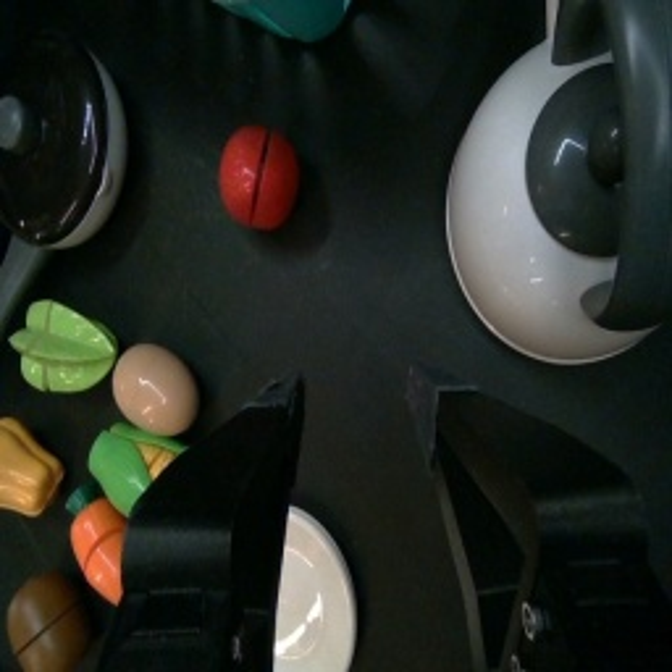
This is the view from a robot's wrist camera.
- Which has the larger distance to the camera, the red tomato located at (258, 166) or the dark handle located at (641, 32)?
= red tomato
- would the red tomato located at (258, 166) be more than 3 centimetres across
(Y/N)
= Y
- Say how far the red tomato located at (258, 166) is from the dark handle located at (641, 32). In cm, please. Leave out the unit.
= 17.0
